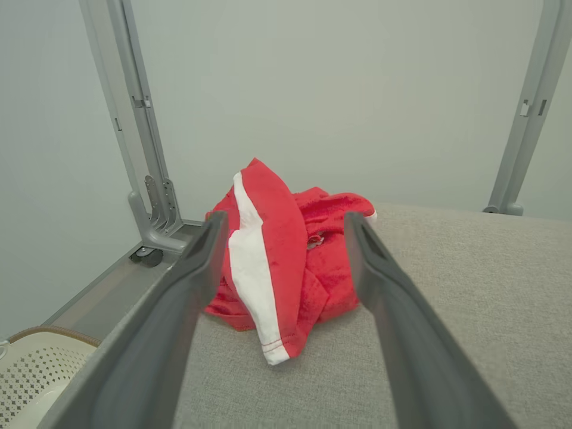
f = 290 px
* **the basket near <8, 381> depth value:** 52.0 cm
* **depth of the garment near <283, 262>:** 27.7 cm
* **point-to-point distance the basket near <8, 381>–the garment near <283, 262>:** 64.1 cm
* **depth separation the spot at pixel <546, 59> to the spot at pixel <157, 47>:** 18.1 cm
* **the spot at pixel <106, 187> to the spot at pixel <171, 220> straight line:** 30.1 cm
* **the spot at pixel <106, 187> depth:** 76.8 cm
